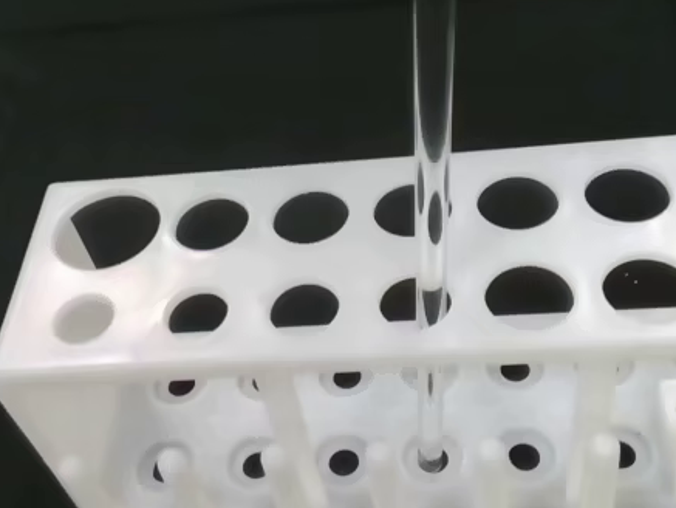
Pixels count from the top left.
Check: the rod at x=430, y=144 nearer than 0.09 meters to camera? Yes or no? No
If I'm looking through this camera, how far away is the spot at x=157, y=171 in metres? 0.410 meters
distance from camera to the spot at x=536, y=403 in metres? 0.310 meters
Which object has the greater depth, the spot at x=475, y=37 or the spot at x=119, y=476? The spot at x=475, y=37
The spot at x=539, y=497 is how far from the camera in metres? 0.287 meters
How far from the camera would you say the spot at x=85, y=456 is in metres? 0.270 meters
